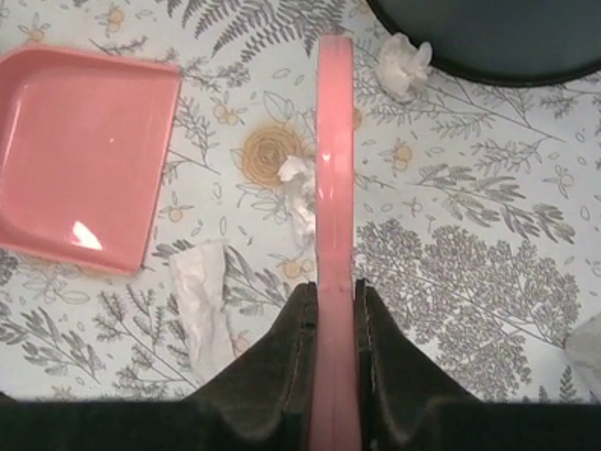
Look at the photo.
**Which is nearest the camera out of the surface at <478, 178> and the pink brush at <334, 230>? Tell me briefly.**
The pink brush at <334, 230>, by the look of it.

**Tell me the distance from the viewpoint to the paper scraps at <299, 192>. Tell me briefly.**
15.1 inches from the camera.

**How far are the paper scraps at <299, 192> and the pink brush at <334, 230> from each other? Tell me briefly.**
Close to 9.4 inches.

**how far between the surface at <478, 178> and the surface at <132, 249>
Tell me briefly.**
Straight line: 9.4 inches.

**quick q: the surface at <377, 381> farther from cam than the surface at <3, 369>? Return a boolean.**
False

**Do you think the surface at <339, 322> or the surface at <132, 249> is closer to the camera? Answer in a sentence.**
The surface at <339, 322> is closer.

